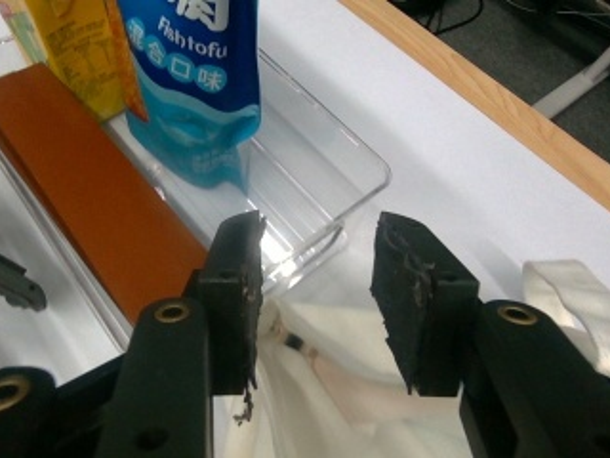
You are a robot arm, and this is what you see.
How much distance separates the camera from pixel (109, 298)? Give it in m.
0.186 m
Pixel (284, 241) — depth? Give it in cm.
27.7 cm
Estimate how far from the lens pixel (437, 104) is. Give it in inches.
14.5 in
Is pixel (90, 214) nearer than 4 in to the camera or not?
No
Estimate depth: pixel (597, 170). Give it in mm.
392 mm
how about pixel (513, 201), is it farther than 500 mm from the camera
No
